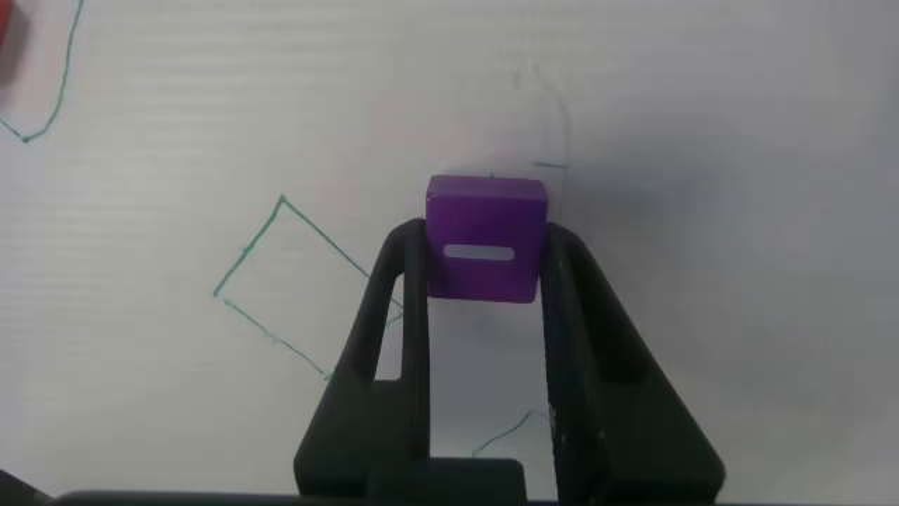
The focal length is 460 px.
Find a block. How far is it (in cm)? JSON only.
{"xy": [485, 218], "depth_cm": 11.2}
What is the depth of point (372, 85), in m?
0.116
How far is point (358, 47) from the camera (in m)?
0.112
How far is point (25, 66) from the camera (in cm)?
12.0
